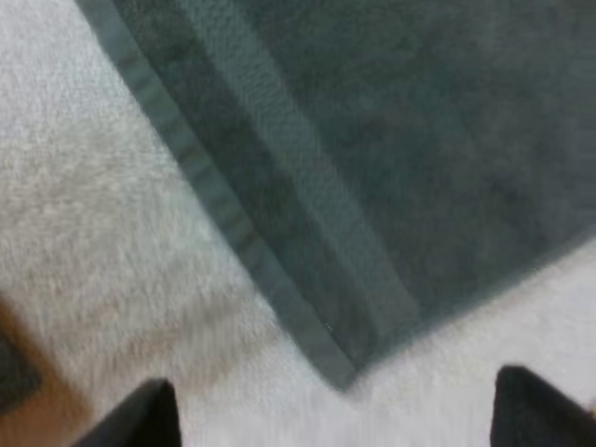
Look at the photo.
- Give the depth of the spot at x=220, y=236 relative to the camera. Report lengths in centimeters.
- 29.9 cm
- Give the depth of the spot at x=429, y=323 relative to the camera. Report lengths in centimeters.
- 31.6 cm
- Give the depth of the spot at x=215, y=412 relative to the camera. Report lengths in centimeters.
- 30.4 cm
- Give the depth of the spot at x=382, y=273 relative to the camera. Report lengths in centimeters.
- 31.0 cm
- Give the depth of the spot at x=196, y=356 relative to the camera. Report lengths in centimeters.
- 30.1 cm
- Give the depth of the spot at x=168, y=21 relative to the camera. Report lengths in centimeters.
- 29.0 cm
